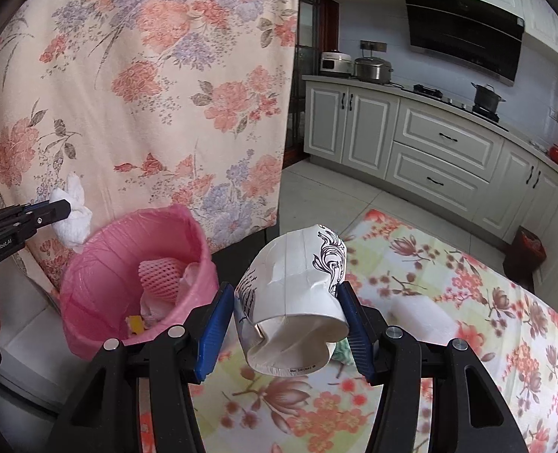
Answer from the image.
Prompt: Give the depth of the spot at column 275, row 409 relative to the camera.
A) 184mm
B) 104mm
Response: A)

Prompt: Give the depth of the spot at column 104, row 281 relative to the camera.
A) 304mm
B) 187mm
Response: A)

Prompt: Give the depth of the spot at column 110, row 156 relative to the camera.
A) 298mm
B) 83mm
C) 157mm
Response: A)

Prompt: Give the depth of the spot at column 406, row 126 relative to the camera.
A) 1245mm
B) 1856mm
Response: A)

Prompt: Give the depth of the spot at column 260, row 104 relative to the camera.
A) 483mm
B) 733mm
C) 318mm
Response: A)

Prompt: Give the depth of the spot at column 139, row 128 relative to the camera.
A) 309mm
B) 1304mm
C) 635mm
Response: A)

